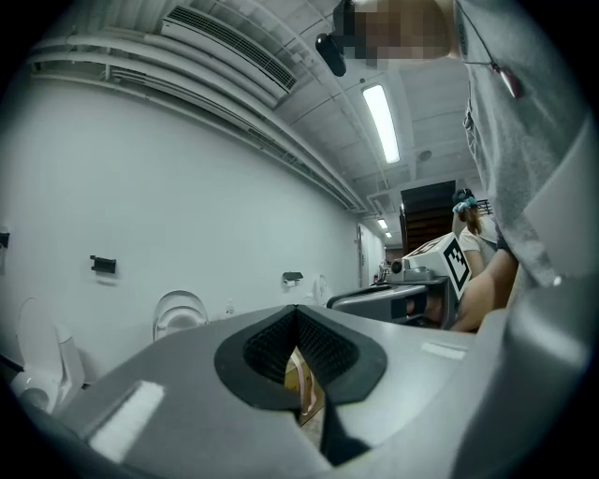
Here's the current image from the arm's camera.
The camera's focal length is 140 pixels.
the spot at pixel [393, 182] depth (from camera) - 2.45 metres
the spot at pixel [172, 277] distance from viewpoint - 0.84 metres
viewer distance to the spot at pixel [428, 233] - 2.69 metres
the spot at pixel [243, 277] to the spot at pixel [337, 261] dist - 1.87 metres
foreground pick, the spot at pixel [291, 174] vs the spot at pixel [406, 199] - the spot at pixel [291, 174]
